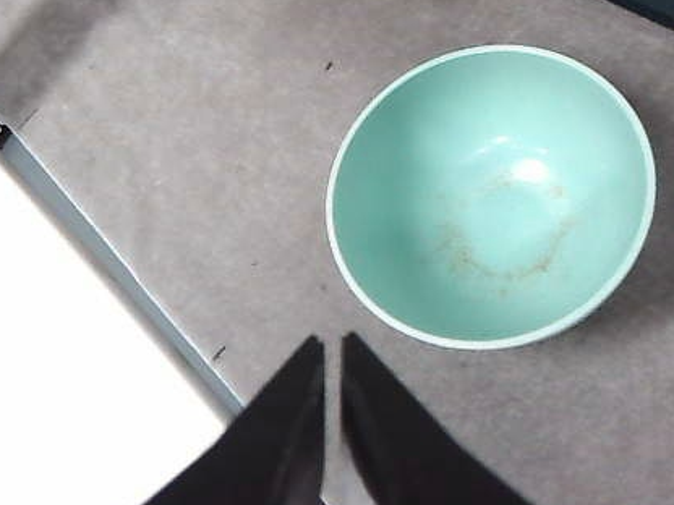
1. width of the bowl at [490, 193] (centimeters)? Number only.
12.2
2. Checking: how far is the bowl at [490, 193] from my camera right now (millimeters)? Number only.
322
